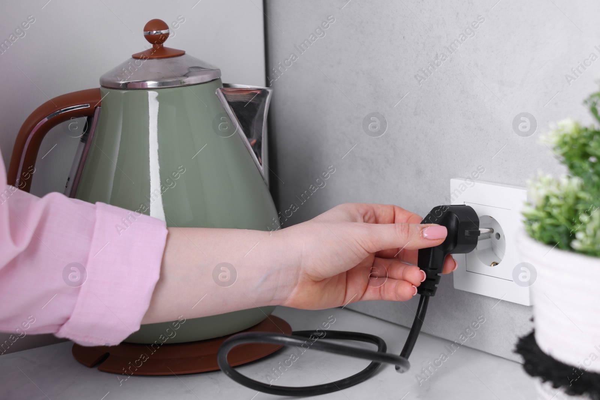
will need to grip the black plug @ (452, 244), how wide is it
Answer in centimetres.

About 4.0 centimetres, judging by the image.

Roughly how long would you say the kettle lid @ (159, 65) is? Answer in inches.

I make the kettle lid @ (159, 65) about 3.5 inches.

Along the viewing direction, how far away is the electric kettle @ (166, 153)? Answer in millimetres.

Looks like 535 millimetres.

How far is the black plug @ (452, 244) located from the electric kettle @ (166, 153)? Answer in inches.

Somewhere around 8.6 inches.

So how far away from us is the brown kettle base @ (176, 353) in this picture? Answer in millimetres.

Approximately 547 millimetres.

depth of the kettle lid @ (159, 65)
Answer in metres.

It's roughly 0.544 metres from the lens.

